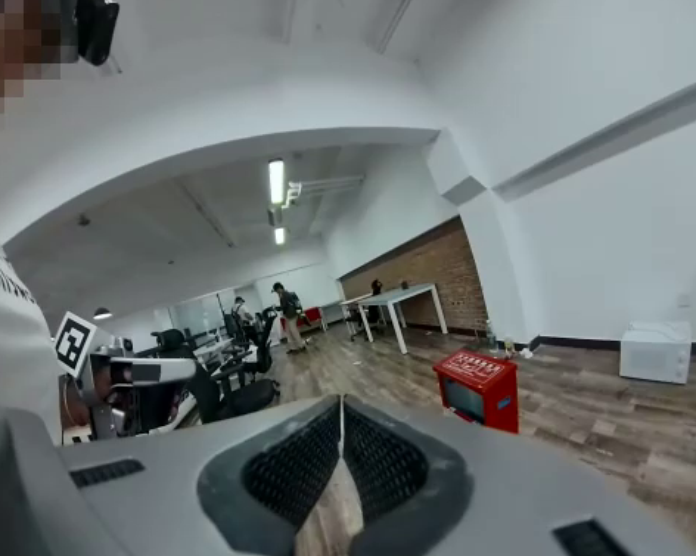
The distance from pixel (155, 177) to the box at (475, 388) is 2.21 m.
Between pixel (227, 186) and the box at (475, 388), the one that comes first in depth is the box at (475, 388).
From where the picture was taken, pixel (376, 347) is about 3.42 m away.
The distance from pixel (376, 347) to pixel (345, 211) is 3.11 m.
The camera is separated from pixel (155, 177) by 1.20 m.
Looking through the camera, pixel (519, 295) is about 1.66 m away.
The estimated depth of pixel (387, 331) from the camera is 4.28 m.
